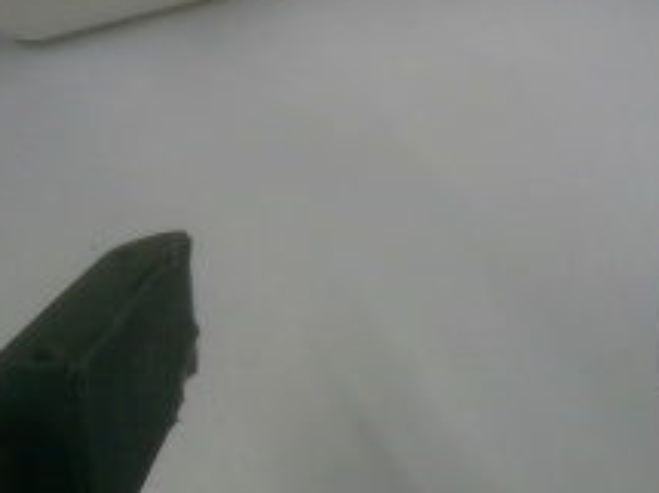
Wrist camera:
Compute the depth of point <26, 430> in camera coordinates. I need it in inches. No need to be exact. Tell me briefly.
Point <26, 430> appears at a camera distance of 3 inches.

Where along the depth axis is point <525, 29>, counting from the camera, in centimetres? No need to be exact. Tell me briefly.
Point <525, 29> sits 29 centimetres from the camera.

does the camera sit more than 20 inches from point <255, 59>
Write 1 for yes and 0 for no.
0

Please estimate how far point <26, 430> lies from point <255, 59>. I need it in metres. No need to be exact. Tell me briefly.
Between point <26, 430> and point <255, 59>, the distance is 0.23 metres.

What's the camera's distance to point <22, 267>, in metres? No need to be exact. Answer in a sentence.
Seen from the camera, point <22, 267> lies at a depth of 0.21 metres.

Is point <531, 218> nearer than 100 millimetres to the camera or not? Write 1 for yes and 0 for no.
0

